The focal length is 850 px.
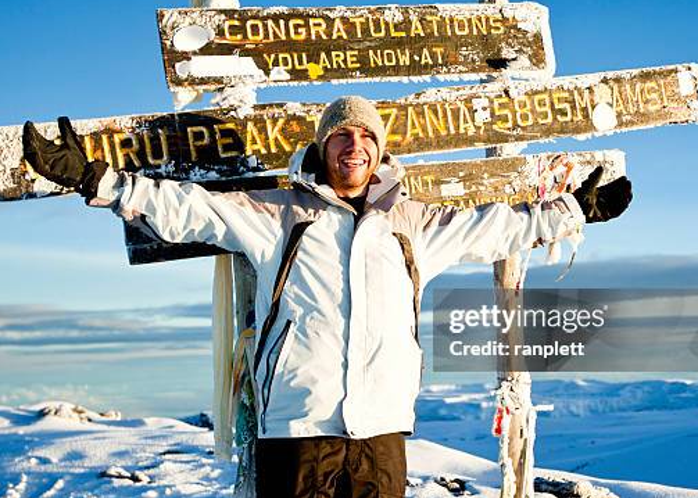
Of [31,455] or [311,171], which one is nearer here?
[311,171]

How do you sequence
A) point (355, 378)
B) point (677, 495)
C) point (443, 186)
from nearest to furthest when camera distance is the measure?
point (355, 378)
point (443, 186)
point (677, 495)

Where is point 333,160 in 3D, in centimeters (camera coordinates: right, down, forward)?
(-7, -40, 377)

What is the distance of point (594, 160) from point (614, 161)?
0.42 feet

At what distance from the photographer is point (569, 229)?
410 centimetres

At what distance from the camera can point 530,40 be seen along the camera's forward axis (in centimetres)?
520

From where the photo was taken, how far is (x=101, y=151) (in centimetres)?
431

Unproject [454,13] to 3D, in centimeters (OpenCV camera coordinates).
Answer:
(64, -143, 510)

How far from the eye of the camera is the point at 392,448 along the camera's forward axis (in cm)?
366

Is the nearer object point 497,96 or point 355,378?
point 355,378

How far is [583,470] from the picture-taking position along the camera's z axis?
1235cm

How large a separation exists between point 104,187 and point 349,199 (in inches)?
41.4

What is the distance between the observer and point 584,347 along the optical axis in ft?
20.2

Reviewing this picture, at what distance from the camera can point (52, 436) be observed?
960 centimetres

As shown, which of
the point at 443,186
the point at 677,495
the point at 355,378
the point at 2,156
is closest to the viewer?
the point at 355,378

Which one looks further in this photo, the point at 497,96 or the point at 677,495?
the point at 677,495

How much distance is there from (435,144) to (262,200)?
1497mm

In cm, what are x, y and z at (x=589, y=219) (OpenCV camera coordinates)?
(121, -15, 424)

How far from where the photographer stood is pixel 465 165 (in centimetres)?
502

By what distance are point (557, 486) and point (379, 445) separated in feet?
14.8

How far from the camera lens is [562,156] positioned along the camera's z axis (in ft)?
16.9

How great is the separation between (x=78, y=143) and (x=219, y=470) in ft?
15.2

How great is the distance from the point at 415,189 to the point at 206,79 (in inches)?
52.6
